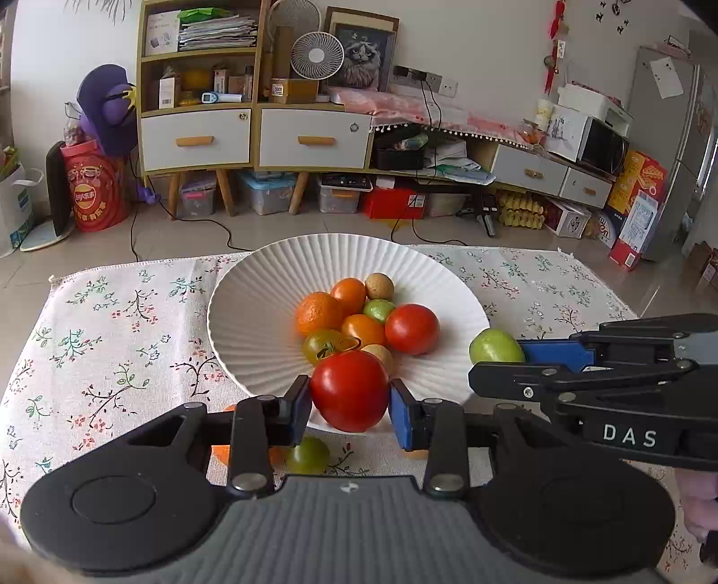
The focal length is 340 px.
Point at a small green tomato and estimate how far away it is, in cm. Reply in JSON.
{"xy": [308, 455], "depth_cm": 17.0}
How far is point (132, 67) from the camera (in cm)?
76.3
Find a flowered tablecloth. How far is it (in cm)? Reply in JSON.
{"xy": [112, 324], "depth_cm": 24.4}
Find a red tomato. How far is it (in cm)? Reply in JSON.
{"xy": [350, 390], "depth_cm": 13.9}
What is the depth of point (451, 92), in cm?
118.4
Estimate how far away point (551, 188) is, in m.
1.30
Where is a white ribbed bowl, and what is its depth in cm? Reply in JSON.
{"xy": [251, 310], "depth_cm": 24.4}
